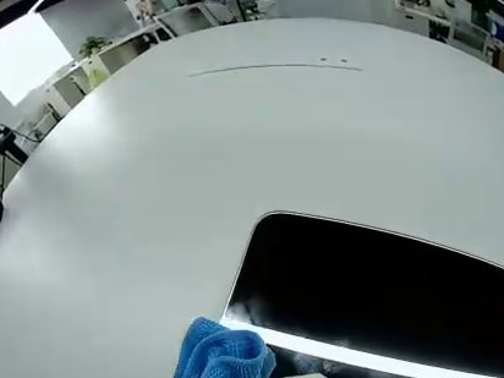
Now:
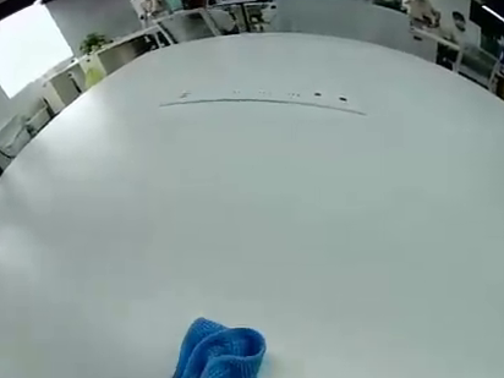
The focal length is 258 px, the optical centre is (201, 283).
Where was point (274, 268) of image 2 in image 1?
[315, 152]
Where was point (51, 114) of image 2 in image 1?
[58, 118]
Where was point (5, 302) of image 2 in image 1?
[60, 229]
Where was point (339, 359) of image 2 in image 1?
[379, 200]
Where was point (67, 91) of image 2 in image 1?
[71, 94]
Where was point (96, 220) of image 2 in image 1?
[154, 149]
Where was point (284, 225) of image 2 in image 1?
[315, 130]
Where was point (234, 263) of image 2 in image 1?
[283, 152]
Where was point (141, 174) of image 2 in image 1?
[188, 116]
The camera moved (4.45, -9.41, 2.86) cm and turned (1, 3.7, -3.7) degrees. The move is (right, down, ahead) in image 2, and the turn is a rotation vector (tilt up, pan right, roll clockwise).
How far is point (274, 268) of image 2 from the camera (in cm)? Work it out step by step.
In image 1: (315, 152)
Lens distortion: too large to triangulate
Estimated depth ≈ 16.7 cm
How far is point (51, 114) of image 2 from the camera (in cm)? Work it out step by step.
In image 1: (58, 118)
Lens distortion: too large to triangulate
Estimated depth ≈ 320.1 cm
